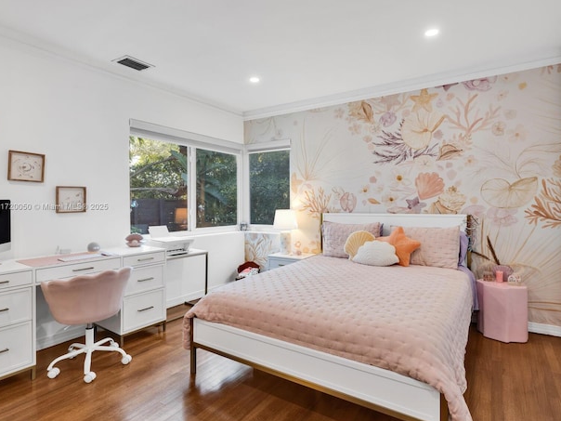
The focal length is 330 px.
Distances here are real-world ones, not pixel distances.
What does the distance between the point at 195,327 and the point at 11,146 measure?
2.08m

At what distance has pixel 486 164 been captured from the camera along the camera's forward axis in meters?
3.30

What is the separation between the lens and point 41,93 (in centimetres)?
286

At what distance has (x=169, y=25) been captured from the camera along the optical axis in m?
2.51

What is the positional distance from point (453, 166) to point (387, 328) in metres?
2.42

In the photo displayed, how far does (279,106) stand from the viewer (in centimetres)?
458

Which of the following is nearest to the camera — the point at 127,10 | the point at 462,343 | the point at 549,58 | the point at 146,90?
the point at 462,343

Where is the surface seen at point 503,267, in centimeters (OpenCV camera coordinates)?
(219, 55, 322)

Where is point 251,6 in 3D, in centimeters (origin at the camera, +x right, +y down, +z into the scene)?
(-20, -140, 227)

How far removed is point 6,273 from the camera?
2.24m

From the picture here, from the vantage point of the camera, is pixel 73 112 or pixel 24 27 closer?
pixel 24 27

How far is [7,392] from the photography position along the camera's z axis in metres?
2.21

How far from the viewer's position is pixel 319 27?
253 cm

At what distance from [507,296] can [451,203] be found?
40.3 inches

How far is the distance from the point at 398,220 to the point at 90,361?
3.14 m

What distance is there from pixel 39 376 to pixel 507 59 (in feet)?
15.5

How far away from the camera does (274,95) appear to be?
4.14 metres

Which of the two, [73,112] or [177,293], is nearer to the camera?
[73,112]

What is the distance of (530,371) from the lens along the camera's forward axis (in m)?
2.40

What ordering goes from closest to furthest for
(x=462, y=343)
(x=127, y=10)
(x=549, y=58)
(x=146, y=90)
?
(x=462, y=343) → (x=127, y=10) → (x=549, y=58) → (x=146, y=90)

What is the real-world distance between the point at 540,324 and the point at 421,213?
148cm

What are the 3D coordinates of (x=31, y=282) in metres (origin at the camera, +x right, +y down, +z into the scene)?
(-1.75, 0.51, 2.37)
